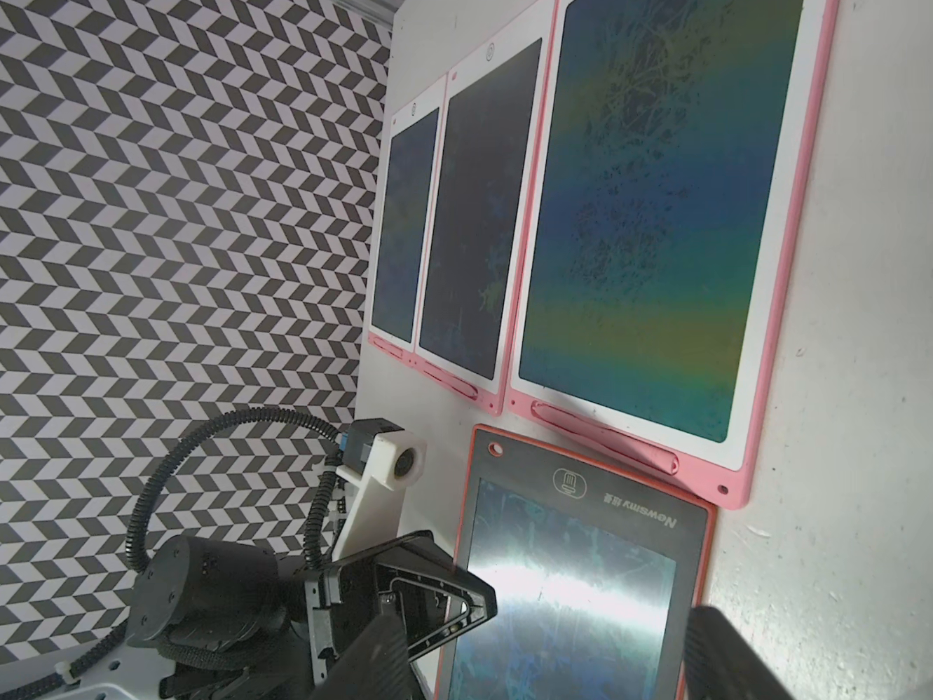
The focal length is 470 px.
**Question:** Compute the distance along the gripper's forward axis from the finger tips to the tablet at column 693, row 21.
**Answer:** 0.205 meters ahead.

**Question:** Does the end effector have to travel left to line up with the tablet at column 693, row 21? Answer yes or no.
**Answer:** no

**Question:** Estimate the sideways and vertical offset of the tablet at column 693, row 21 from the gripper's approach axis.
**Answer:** It's 0.091 meters right and 0.123 meters up in the gripper's frame.

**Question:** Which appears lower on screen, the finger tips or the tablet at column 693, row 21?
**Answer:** The finger tips are lower in the image.

